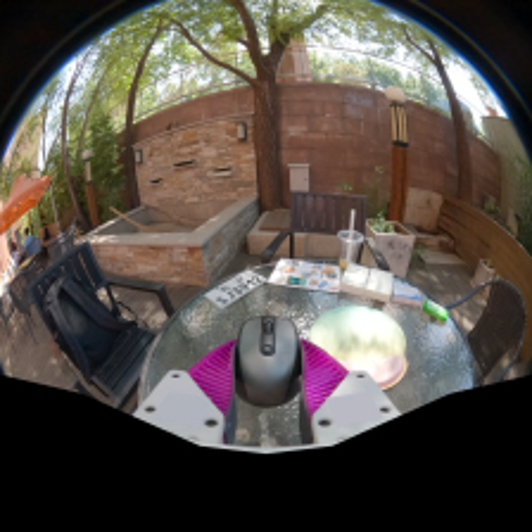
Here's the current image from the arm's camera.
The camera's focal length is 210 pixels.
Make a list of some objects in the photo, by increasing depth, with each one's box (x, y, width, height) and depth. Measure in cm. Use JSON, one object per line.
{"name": "iridescent round plate", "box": [309, 306, 97, 84], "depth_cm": 39.6}
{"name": "green plastic object", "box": [423, 299, 26, 22], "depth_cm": 42.2}
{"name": "white box", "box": [340, 264, 54, 38], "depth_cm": 55.3}
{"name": "clear plastic cup", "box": [337, 230, 26, 41], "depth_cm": 60.0}
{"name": "white sticker sheet", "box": [268, 259, 74, 33], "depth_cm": 64.3}
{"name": "black patio chair", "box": [261, 192, 129, 79], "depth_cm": 125.3}
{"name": "white planter pot", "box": [366, 221, 50, 57], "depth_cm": 155.9}

